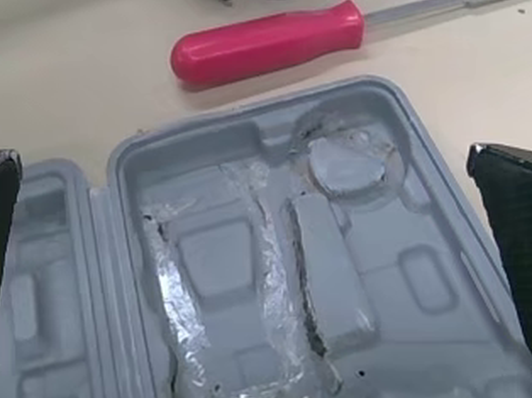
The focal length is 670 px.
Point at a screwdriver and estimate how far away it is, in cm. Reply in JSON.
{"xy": [232, 53], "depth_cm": 29.9}
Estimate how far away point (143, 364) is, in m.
0.22
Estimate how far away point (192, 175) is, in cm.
27.2
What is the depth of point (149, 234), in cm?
25.5
